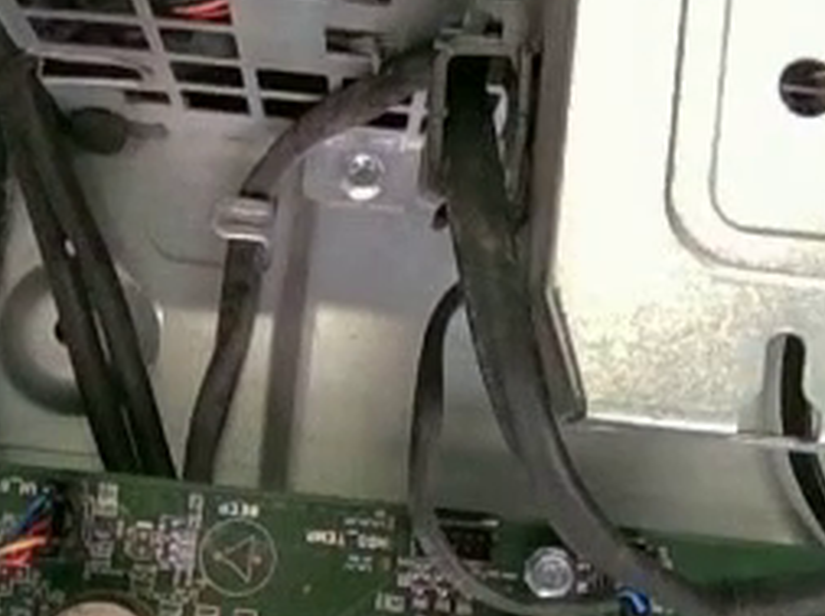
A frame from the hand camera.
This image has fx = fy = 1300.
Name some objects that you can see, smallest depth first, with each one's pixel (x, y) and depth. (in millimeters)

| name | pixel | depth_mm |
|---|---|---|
| black cable | [405, 76] | 178 |
| metal screw | [549, 575] | 209 |
| black cable | [47, 177] | 218 |
| metal screw | [363, 174] | 223 |

